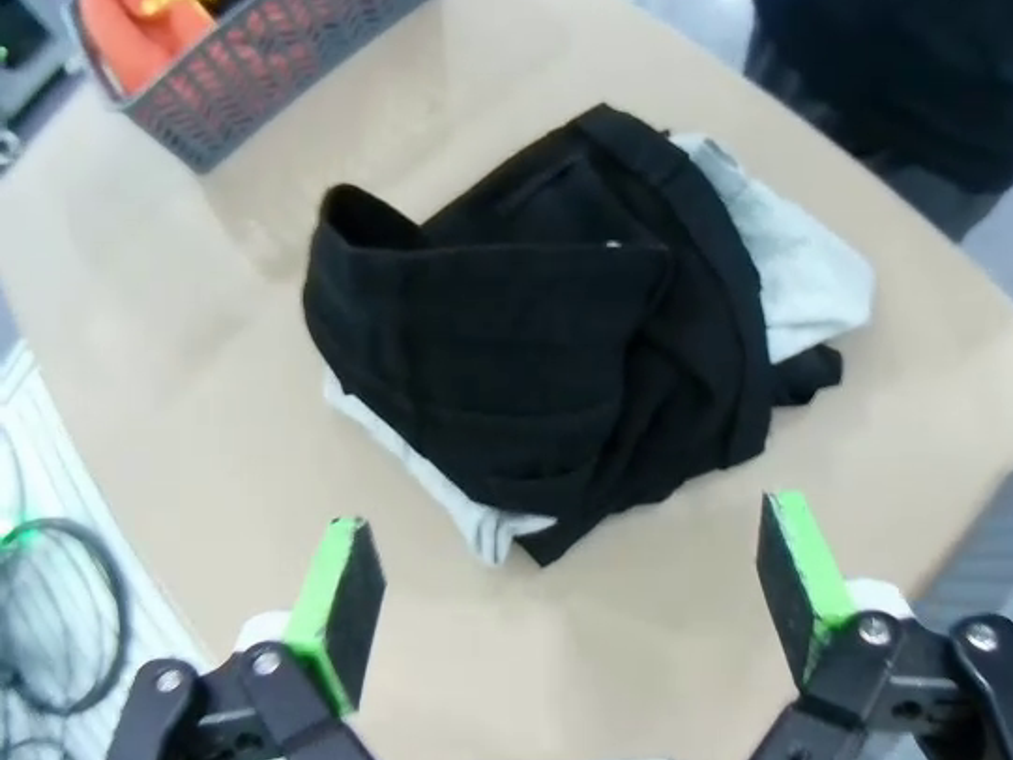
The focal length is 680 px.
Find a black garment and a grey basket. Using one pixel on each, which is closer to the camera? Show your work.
Black garment: pixel (558, 336), depth ~ 29.7 cm
Grey basket: pixel (272, 49), depth ~ 45.5 cm
Compare the depths: 29.7 < 45.5
Answer: black garment
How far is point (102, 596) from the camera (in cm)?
54.3
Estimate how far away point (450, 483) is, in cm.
38.0
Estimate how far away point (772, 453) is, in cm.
42.8
